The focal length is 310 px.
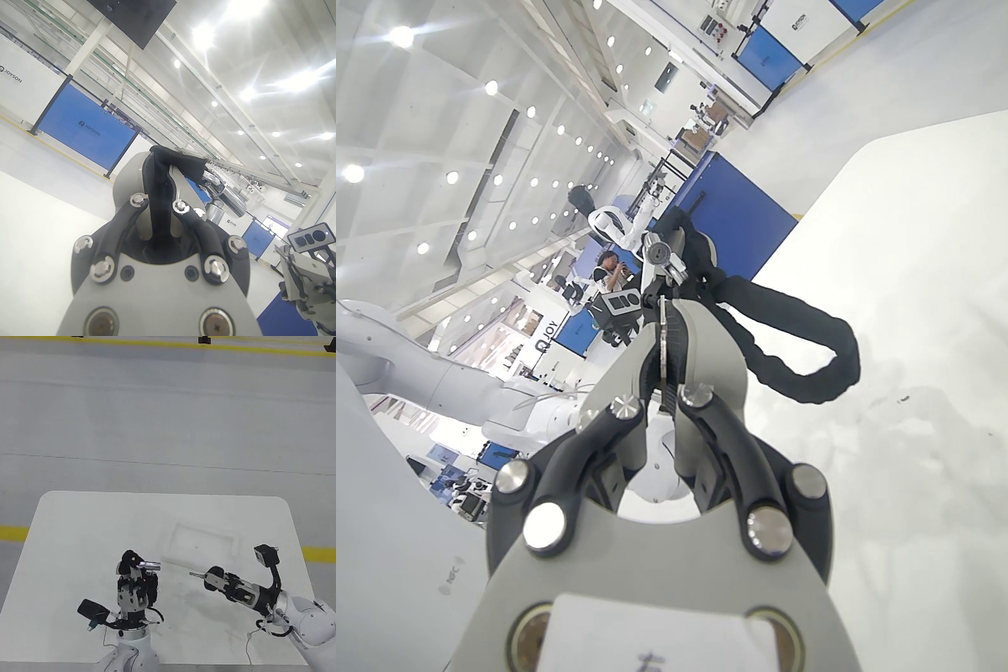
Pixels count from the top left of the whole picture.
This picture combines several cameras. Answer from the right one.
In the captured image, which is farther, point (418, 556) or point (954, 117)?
point (954, 117)

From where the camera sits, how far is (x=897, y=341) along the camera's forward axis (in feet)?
1.16

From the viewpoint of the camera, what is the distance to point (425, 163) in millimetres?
3306

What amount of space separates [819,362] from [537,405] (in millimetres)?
399

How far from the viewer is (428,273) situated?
4.37 metres

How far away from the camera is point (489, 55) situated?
319.3cm

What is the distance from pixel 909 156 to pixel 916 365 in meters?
0.39

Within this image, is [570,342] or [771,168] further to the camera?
[570,342]

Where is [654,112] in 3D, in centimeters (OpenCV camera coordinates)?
(-30.0, -431.1, 563.7)

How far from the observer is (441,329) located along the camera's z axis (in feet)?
15.32

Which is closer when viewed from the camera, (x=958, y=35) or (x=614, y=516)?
(x=614, y=516)

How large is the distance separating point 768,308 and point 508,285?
19.353 ft

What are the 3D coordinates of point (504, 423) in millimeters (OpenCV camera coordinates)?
(-240, 128, 430)

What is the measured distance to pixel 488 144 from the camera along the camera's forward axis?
4.02 metres

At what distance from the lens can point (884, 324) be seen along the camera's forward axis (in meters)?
0.38

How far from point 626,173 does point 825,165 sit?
14.387 feet

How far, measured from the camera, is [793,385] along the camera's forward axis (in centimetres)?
27.1
